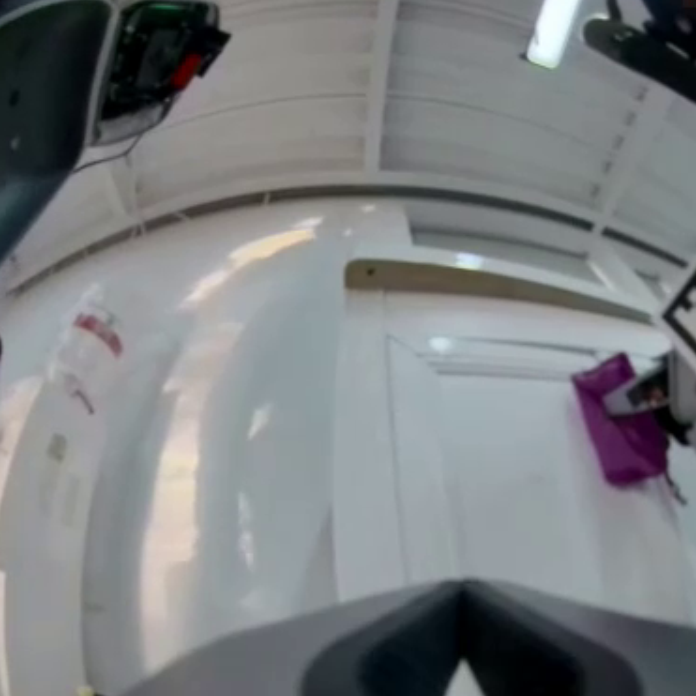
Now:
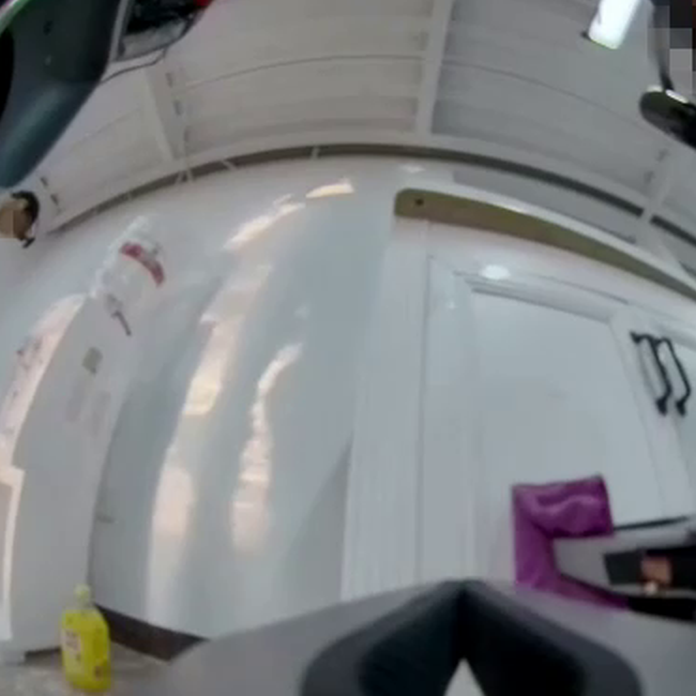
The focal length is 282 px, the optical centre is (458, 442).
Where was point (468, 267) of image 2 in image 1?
[429, 343]
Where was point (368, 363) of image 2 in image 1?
[337, 480]
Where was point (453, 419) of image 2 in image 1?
[432, 530]
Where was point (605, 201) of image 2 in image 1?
[555, 221]
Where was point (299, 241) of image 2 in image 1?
[256, 295]
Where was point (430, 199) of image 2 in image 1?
[382, 267]
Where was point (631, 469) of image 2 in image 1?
[614, 539]
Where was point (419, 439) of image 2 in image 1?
[401, 560]
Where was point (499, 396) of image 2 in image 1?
[476, 493]
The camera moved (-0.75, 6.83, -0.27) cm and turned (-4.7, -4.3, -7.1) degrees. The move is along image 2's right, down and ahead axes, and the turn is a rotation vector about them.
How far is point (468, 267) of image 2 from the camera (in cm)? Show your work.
In image 1: (429, 343)
Lens distortion: too large to triangulate
Estimated depth ≈ 30.3 cm
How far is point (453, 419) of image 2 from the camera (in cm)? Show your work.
In image 1: (432, 530)
Lens distortion: small
Without the rotation = (432, 530) rotated by (4.7, 4.3, 7.1) degrees = (445, 502)
Parallax in y = 502 - 419 = 83 px
Pixels from centre = 502 - 442 = 60 px
Depth = (focal length * move down - pixels from centre * move ahead) / parallax = (282 * 6.83 - 60 * (-0.27)) / 83 = (1926.06 - (-16.2)) / 83 = 1942.26 / 83 = 23.4 cm
